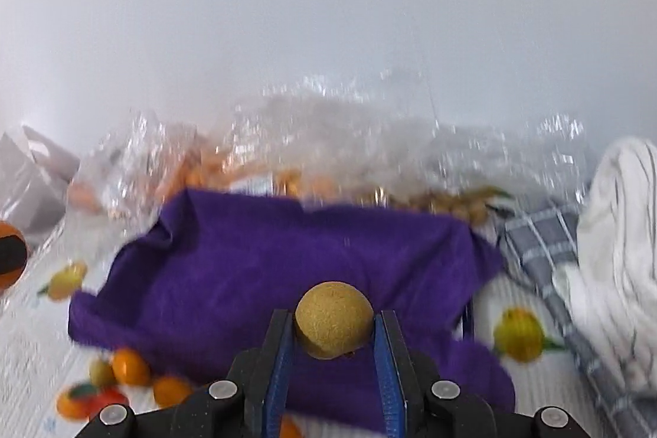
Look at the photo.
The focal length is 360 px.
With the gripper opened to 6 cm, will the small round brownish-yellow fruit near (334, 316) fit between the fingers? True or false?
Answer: True
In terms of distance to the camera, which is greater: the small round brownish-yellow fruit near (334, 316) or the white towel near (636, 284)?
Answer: The white towel
